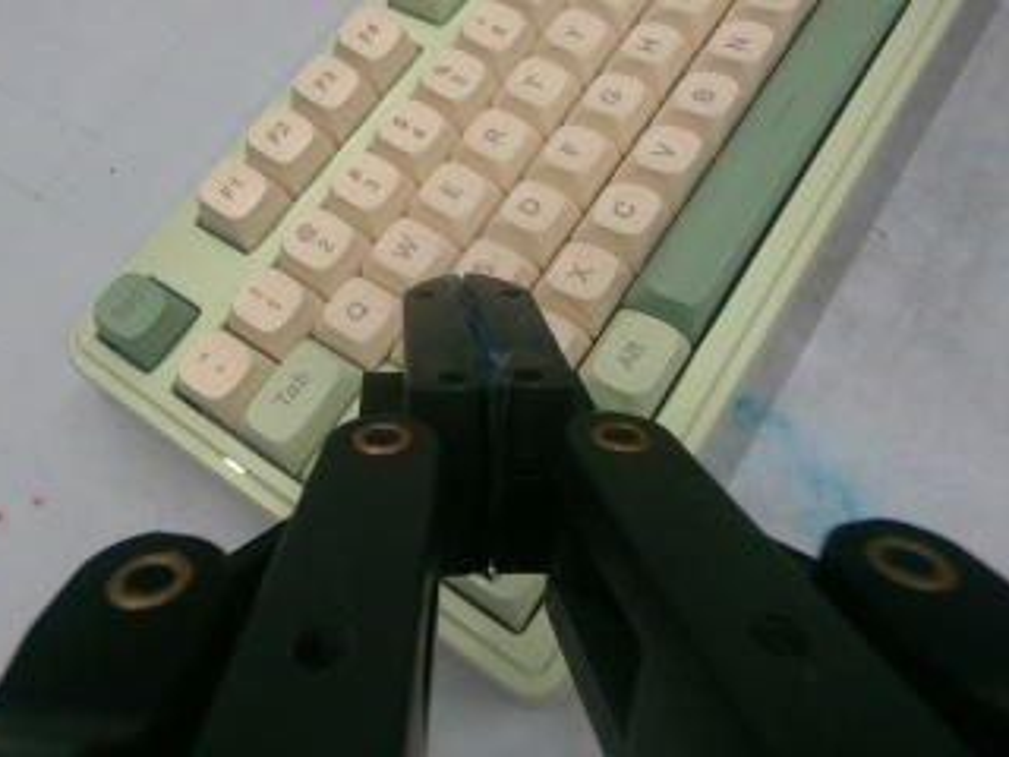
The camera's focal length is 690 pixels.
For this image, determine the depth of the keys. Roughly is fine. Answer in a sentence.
The keys lies at roughly 0.16 meters from the camera.
